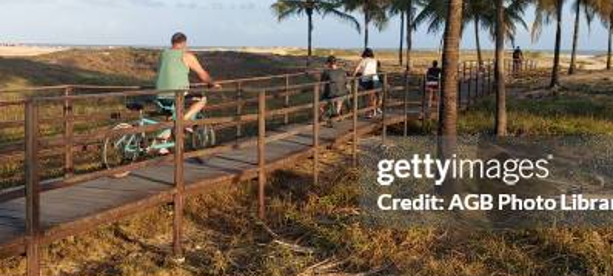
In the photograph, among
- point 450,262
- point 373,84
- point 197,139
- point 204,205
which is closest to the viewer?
point 450,262

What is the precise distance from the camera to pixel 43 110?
51.9 ft

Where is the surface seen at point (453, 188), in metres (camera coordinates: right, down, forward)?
(2.06, 0.71, 9.81)

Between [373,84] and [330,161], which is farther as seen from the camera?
[373,84]

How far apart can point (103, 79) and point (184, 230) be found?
1866 centimetres

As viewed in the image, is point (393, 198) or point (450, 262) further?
point (393, 198)

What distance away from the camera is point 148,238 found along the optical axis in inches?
298

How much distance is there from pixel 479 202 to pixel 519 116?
337 inches

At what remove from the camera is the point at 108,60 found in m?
31.9

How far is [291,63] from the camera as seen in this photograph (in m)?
36.9

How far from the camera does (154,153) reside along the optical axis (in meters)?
10.1

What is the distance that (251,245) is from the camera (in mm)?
7332

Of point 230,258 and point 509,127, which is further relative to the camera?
point 509,127

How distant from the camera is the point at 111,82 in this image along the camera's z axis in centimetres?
2403

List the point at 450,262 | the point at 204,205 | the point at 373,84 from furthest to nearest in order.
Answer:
the point at 373,84, the point at 204,205, the point at 450,262

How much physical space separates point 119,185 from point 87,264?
1.10 m

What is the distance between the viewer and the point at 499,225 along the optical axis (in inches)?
327

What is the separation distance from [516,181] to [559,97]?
12791 mm

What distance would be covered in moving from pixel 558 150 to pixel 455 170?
4.95 metres

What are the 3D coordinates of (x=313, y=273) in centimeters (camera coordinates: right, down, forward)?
(6, 122, 627)

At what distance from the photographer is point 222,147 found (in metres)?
7.87

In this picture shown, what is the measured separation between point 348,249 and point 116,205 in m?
2.32

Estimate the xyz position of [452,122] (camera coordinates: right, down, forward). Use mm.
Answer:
(2111, -227, 10118)
